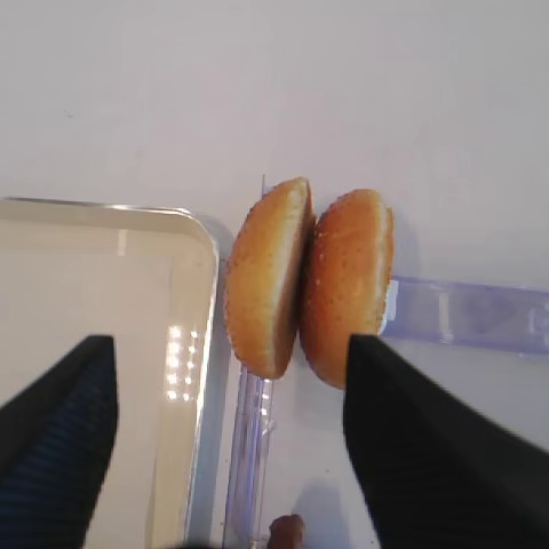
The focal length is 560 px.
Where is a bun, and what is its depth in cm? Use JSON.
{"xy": [263, 273], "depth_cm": 21.9}
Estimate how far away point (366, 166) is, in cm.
32.6
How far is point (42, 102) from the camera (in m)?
0.37
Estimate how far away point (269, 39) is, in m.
0.35
